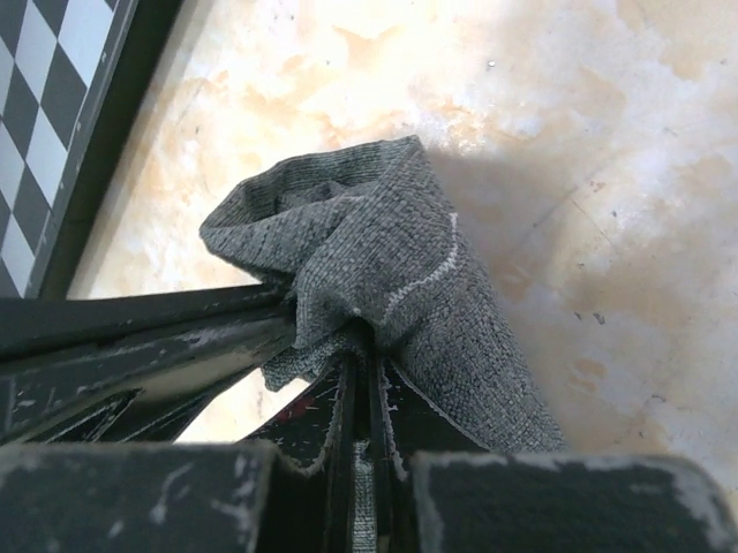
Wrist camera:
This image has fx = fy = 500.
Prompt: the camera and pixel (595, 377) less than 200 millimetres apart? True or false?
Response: True.

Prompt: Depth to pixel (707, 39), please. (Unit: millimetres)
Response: Around 101 millimetres.

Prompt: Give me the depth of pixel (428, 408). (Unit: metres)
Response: Around 0.092 metres.

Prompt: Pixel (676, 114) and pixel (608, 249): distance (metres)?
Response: Around 0.032 metres.

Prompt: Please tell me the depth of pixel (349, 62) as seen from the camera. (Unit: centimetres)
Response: Around 15.7 centimetres.

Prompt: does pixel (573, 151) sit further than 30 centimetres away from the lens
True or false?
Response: False.

